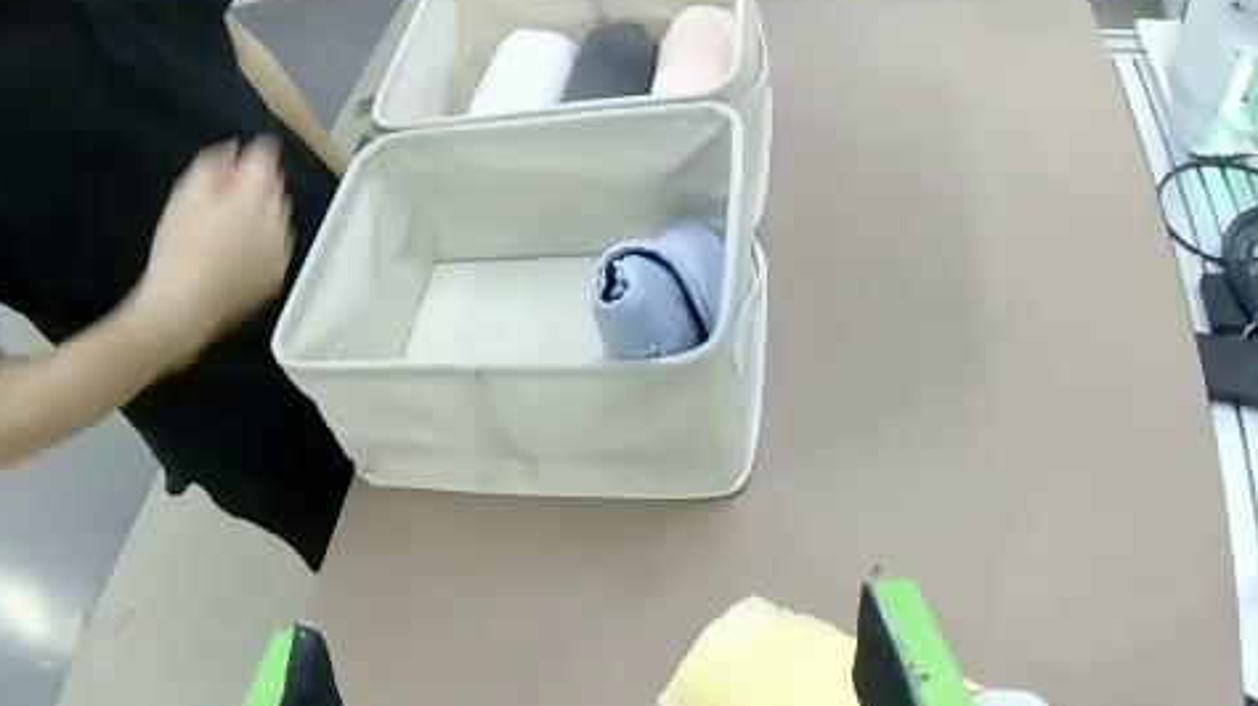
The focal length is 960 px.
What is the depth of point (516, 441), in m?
0.583
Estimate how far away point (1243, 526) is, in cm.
58.0
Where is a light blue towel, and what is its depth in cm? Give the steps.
Pixel: (659, 287)
Edges: (659, 237), (659, 356)
Span in the image = 356 − 237 = 119 px
True span ≈ 6.3 cm
Depth = focal length × true span / span in the image = 960 × 6.3 / 119 = 50.8 cm
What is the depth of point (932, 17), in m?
0.810
